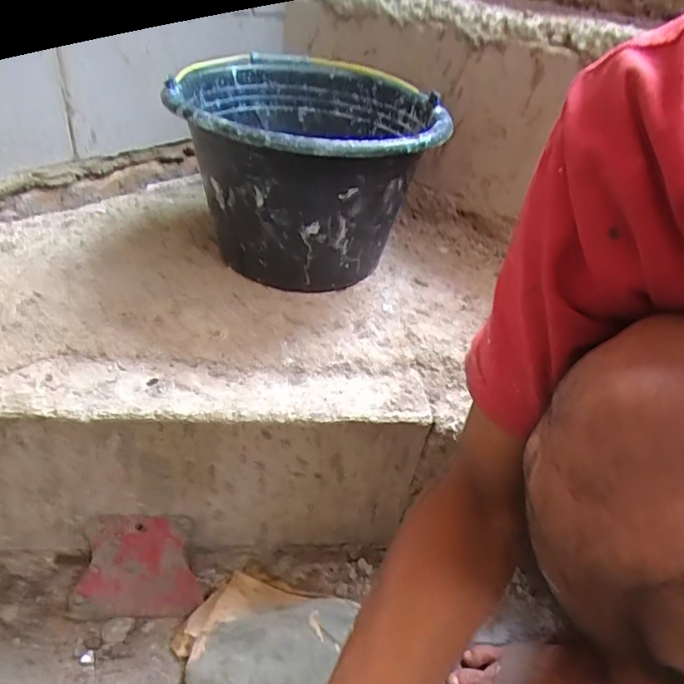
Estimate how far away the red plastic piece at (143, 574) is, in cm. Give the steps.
Opposite edges: (69, 596), (203, 596)
Real size ~ 13.1 cm
Apparent size = 203 - 69 = 134 px
Focal length ~ 530 px
Distance from the camera = focal length * real size / apparent size = 530 * 13.1 / 134 = 51.8 cm
